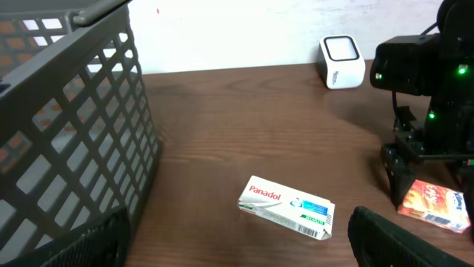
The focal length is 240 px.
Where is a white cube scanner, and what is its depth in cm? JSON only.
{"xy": [339, 60], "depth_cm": 54.1}
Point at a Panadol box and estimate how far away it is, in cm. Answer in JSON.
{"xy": [300, 211], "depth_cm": 32.7}
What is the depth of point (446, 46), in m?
0.24
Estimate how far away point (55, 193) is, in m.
0.19
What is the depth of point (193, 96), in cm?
58.5
